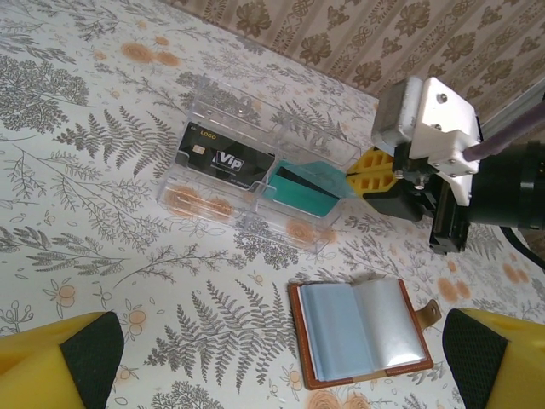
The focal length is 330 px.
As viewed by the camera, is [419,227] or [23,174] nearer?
[23,174]

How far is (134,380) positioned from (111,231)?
0.13 meters

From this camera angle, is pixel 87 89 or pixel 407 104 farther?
pixel 87 89

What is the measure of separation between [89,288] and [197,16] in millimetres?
531

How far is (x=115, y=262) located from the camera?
0.29 meters

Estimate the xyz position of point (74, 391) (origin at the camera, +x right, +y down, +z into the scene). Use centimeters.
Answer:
(-4.6, 4.3, 7.5)

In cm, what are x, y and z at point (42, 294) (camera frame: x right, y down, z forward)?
(-18.0, 6.9, 25.3)

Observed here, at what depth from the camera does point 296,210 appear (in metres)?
0.40

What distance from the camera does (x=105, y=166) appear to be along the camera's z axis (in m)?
0.34

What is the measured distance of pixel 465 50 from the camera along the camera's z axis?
2.334 feet

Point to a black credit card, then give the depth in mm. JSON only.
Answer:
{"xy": [226, 158], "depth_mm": 346}

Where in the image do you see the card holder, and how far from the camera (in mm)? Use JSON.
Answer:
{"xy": [362, 328], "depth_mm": 366}

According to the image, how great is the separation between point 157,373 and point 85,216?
151 mm

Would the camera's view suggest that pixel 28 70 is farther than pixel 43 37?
No

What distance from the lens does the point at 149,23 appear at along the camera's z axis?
0.49m

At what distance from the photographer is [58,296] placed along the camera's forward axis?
10.11 inches

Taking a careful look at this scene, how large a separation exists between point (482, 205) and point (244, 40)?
52.5 cm

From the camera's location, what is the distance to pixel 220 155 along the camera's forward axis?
1.129 feet

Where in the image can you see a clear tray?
(255,111)

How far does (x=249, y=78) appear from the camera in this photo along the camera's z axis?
0.54m
